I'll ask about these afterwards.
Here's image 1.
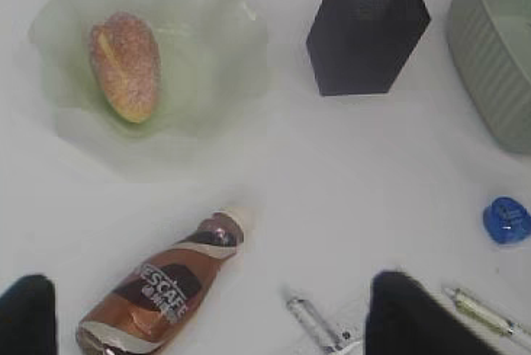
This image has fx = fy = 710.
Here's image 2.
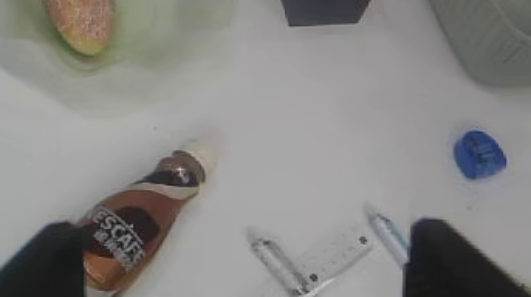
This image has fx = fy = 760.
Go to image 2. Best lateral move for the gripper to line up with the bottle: left.
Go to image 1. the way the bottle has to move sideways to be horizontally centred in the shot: right.
